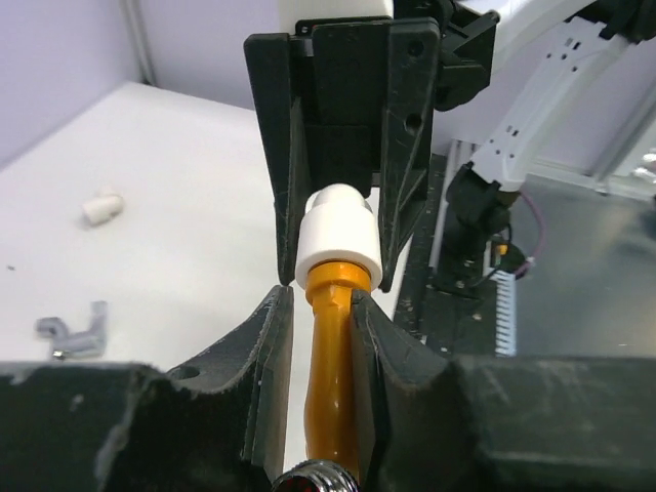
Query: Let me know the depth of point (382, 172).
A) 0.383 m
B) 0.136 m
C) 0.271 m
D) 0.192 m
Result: D
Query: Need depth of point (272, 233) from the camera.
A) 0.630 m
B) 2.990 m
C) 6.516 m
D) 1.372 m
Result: A
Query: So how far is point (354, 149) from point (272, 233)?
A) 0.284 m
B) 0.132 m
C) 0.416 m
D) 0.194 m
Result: C
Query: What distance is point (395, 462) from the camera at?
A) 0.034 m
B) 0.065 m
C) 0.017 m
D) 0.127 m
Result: B
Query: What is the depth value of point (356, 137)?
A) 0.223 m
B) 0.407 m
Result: A
